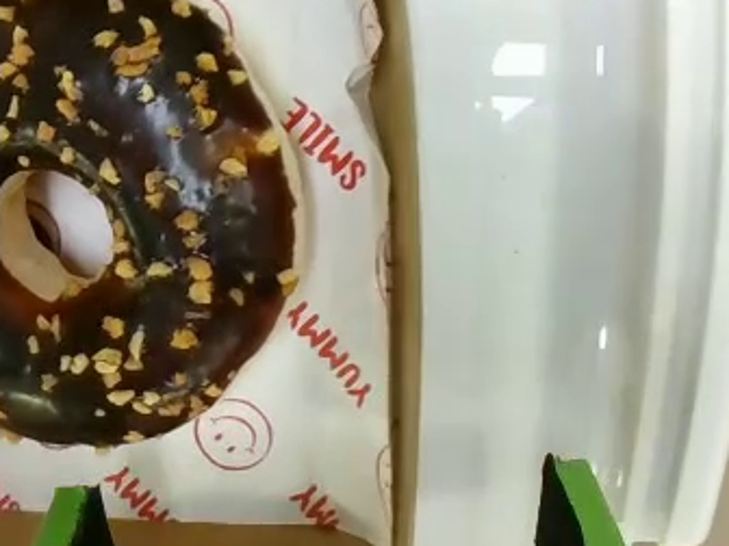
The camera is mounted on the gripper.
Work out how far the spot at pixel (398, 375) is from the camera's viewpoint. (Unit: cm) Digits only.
15.2

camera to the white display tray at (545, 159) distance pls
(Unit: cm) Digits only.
14.7

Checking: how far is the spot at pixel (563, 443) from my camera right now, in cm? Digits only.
16.4

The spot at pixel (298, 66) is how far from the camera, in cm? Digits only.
14.3

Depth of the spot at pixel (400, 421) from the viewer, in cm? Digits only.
15.1

